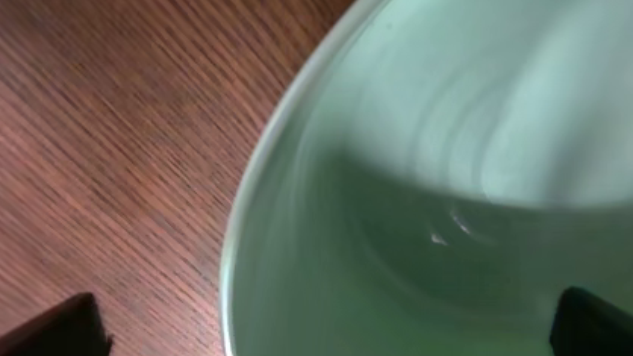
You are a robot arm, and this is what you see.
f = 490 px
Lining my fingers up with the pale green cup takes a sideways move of 1.7in right.
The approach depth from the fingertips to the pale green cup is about 0.9in.
